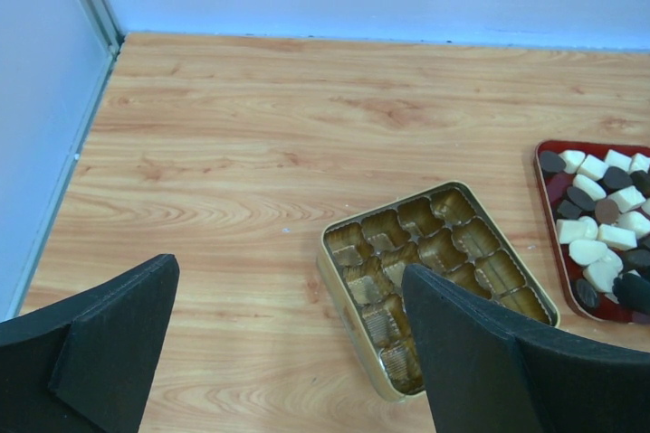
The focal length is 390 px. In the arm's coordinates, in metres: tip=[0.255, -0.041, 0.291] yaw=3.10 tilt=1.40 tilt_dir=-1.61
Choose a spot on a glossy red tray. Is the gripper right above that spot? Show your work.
Glossy red tray: pixel (610, 312)
Spot straight below the gripper: (295, 378)
Offset right in the image ≈ 0.340 m
Offset up in the image ≈ 0.070 m
Image right, in the arm's axes = (cos(yaw), sin(yaw)) = (cos(3.10), sin(3.10)) = (-0.999, 0.042)
Image up, in the arm's axes = (-sin(yaw), cos(yaw)) = (-0.042, -0.999)
Move = offset right × image right + offset up × image up = 0.340 × (-0.999, 0.042) + 0.070 × (-0.042, -0.999) = (-0.343, -0.056) m
New position = tip + move = (0.255, -0.041) + (-0.343, -0.056) = (-0.088, -0.097) m
Distance to move = √((-0.343)² + (-0.056)²) = 0.348 m
Lined up (within 0.02 m)? 0.348 ≥ 0.02, so no
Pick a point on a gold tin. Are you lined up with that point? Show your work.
Gold tin: pixel (434, 230)
Spot straight below the gripper: (295, 378)
Offset right in the image ≈ 0.151 m
Offset up in the image ≈ 0.148 m
Image right, in the arm's axes = (cos(yaw), sin(yaw)) = (cos(3.10), sin(3.10)) = (-0.999, 0.042)
Image up, in the arm's axes = (-sin(yaw), cos(yaw)) = (-0.042, -0.999)
Move = offset right × image right + offset up × image up = 0.151 × (-0.999, 0.042) + 0.148 × (-0.042, -0.999) = (-0.157, -0.142) m
New position = tip + move = (0.255, -0.041) + (-0.157, -0.142) = (0.098, -0.183) m
Distance to move = √((-0.157)² + (-0.142)²) = 0.212 m
Lined up (within 0.02 m)? 0.212 ≥ 0.02, so no
